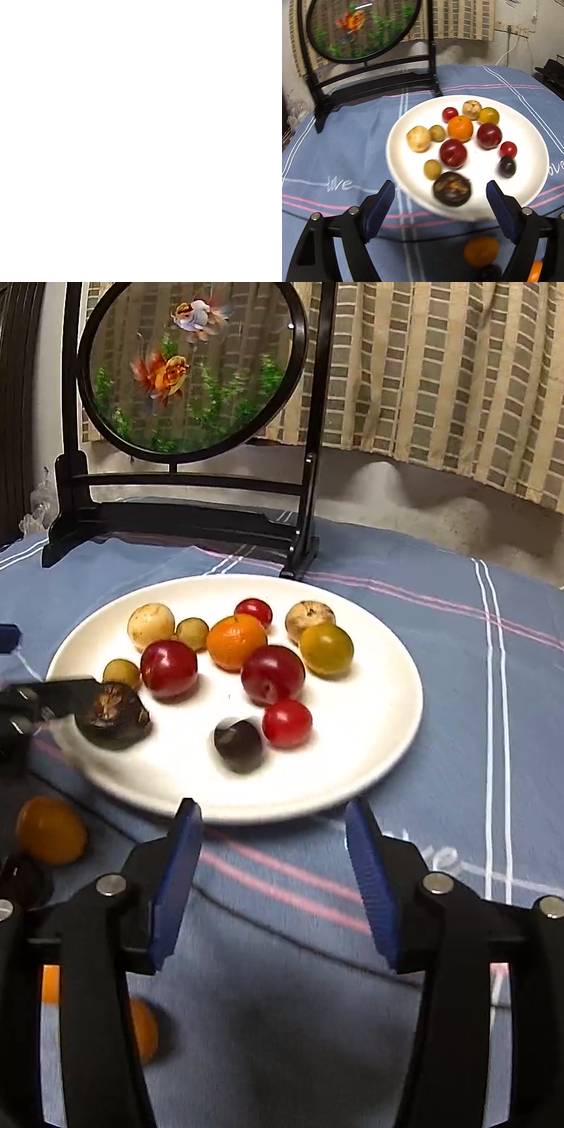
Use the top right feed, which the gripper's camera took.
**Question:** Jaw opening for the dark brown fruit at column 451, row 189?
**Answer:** To grasp the dark brown fruit at column 451, row 189, the gripper must open about 4.3 cm.

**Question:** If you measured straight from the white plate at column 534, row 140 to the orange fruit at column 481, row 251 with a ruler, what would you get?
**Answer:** The 3D distance between the white plate at column 534, row 140 and the orange fruit at column 481, row 251 comes to 19.8 cm.

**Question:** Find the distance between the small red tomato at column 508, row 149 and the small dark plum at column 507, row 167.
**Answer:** The 3D distance between the small red tomato at column 508, row 149 and the small dark plum at column 507, row 167 comes to 3.4 cm.

